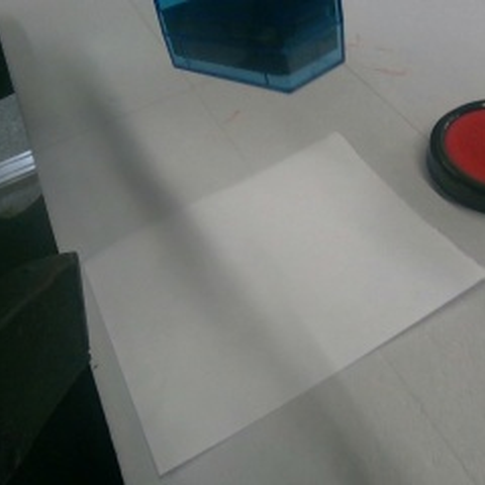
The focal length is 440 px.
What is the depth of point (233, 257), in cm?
20.6
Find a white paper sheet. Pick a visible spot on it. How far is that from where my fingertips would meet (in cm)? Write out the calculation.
Where the fingertips would meet: at (292, 267), depth ~ 11.2 cm
White paper sheet: at (253, 292), depth ~ 19.5 cm
Forward = object depth - fingertip depth = 19.5 - 11.2 = 8.3 cm
Right of the fingertips ~ -1.1 cm
Down from the fingertips ~ 1.6 cm
Straight-line distance = sqrt(forward**2 + right**2 + down**2) = sqrt(8.3**2 + (-1.1)**2 + 1.6**2) = 8.5 cm
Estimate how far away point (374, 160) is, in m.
0.231
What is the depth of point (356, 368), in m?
0.172
